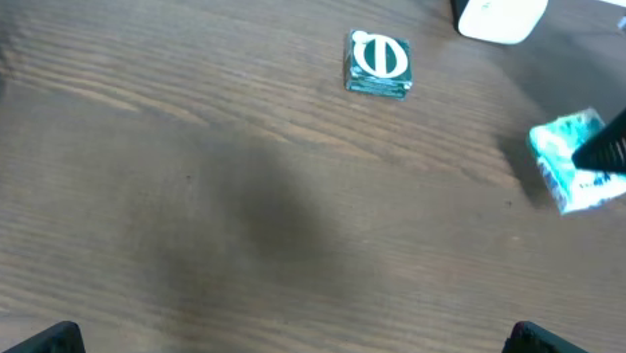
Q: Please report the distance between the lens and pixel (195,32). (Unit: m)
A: Approximately 0.433 m
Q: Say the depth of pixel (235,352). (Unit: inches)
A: Approximately 11.7 in
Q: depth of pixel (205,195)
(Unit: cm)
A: Approximately 35.0 cm
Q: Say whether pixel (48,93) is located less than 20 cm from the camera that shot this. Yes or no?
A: No
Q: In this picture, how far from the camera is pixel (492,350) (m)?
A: Approximately 0.343 m
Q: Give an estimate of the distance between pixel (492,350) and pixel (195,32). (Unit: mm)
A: Approximately 392 mm
